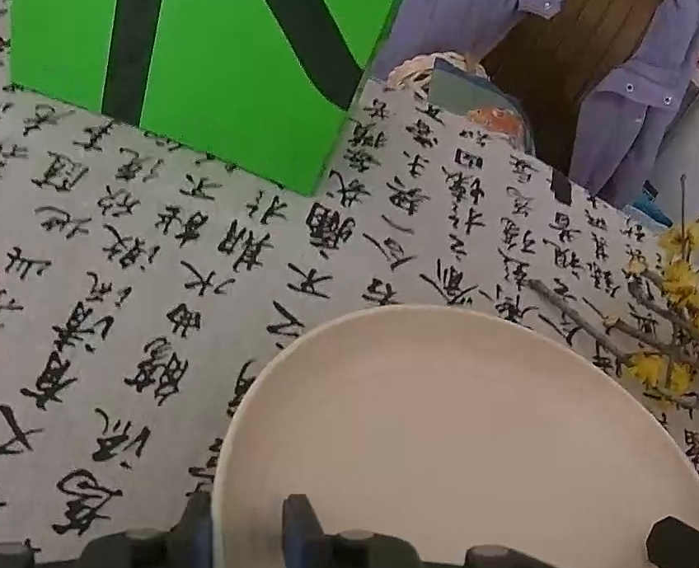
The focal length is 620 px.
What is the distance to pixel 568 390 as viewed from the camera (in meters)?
0.24

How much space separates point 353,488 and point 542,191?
262 mm

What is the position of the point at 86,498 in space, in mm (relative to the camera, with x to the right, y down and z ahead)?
(-83, 67, 174)

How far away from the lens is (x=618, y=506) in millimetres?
220

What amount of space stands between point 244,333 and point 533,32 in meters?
0.78

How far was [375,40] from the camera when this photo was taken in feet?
0.79

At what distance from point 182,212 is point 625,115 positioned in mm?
785

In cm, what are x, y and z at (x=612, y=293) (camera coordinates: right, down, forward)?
(15.9, 0.2, 34.9)

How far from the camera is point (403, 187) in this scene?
334mm

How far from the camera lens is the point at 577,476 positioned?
0.23 m

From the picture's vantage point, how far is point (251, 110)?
0.27 m

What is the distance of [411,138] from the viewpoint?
0.37 metres

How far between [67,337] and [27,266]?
38mm

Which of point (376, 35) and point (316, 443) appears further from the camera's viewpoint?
point (376, 35)

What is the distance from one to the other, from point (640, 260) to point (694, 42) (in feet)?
2.00

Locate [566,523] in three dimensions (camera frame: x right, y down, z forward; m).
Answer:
(0.087, 0.089, 0.216)

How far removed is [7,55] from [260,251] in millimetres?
198

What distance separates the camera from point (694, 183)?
1513 mm

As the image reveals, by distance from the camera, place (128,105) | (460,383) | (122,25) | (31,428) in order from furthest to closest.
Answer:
(128,105), (122,25), (460,383), (31,428)

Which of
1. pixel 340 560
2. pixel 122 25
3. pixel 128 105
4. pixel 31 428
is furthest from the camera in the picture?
pixel 128 105

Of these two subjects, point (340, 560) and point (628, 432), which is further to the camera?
point (628, 432)

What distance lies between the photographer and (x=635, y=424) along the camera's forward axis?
0.23 m

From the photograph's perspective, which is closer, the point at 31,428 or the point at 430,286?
the point at 31,428
